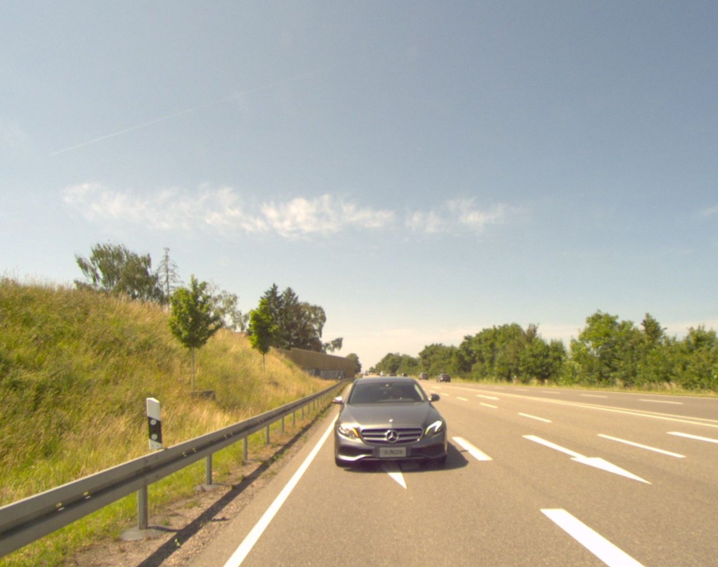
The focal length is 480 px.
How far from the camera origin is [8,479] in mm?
10536

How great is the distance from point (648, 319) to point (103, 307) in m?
40.5

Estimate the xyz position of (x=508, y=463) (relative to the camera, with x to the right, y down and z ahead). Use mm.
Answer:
(2688, 3217, 8091)

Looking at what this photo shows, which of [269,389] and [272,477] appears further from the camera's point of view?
[269,389]

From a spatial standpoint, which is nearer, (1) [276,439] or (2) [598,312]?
(1) [276,439]

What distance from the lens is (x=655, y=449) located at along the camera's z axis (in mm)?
9178

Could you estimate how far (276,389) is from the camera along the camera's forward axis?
92.2ft

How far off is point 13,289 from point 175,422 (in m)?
7.75

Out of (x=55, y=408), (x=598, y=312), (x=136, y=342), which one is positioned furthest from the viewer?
(x=598, y=312)

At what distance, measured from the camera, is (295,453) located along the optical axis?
10.0 metres

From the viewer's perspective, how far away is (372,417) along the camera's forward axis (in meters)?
7.97

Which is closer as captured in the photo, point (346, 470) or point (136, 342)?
point (346, 470)

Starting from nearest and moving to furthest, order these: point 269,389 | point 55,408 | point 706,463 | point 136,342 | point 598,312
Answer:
1. point 706,463
2. point 55,408
3. point 136,342
4. point 269,389
5. point 598,312

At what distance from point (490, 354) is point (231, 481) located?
69.0 meters

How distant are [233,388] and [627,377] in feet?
102

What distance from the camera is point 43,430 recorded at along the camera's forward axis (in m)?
12.7

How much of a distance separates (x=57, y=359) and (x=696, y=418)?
21.1 metres

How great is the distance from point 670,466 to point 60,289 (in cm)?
2207

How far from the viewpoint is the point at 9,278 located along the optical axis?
738 inches

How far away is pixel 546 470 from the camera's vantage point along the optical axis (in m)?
7.50

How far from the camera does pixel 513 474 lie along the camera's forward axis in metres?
7.27

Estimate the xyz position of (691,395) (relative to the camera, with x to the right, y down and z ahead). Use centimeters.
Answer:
(1812, 609, 2500)

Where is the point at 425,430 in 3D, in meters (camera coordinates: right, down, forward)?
(1.11, 2.43, 7.55)
